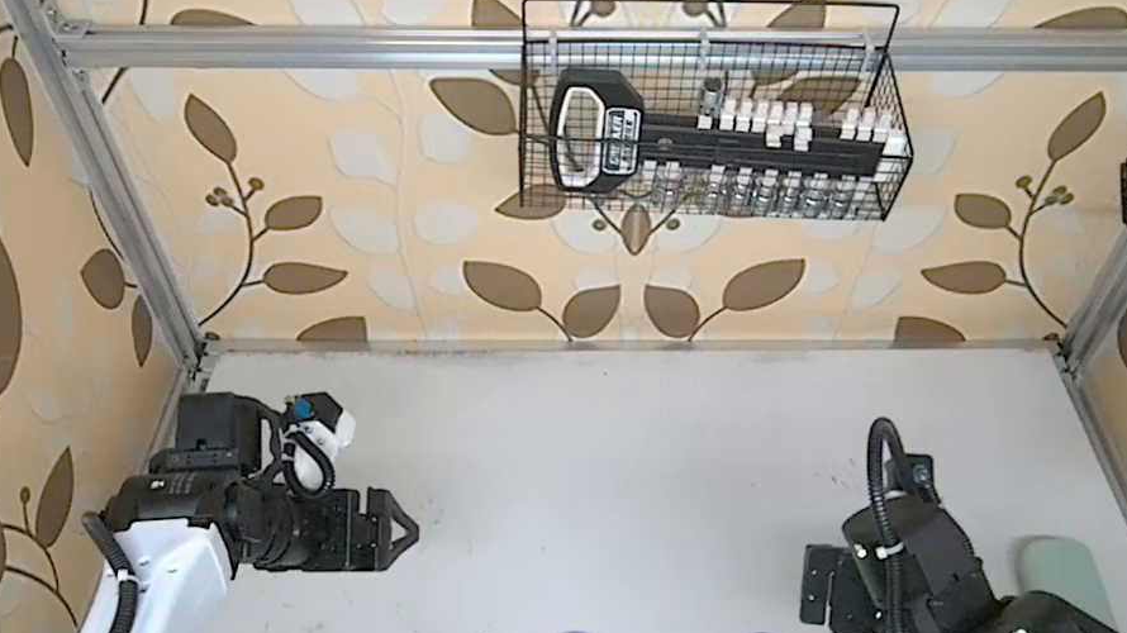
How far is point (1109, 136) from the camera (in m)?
1.012
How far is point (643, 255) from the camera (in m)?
1.150
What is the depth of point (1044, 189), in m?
1.079
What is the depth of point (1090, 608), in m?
0.970
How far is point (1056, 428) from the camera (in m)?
1.153
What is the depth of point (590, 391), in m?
1.241
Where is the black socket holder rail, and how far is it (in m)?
(605, 136), 0.849 m
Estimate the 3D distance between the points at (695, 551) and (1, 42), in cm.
86.5
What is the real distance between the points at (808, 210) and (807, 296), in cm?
30.8
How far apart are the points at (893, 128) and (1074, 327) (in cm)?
55.2
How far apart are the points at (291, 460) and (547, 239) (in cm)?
50.5
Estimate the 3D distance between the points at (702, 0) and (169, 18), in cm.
53.1
